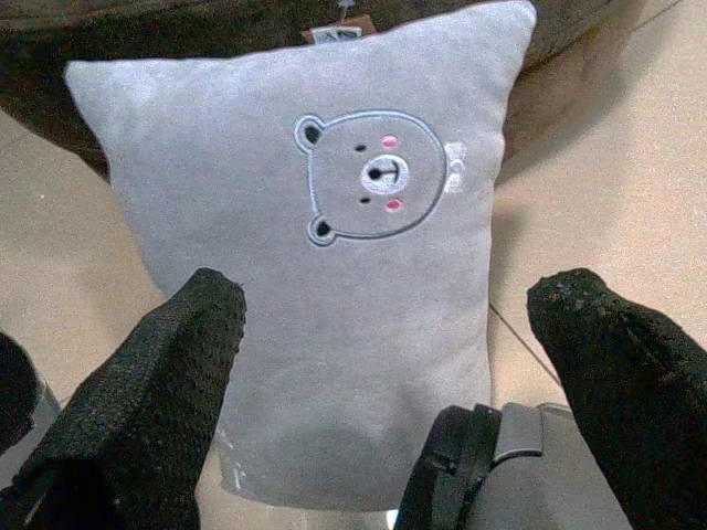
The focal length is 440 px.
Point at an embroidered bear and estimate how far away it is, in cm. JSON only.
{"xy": [377, 160], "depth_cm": 23.2}
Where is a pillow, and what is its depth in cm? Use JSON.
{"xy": [323, 173], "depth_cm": 22.7}
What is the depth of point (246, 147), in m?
0.226
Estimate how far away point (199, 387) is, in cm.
7.8
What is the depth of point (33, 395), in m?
0.303
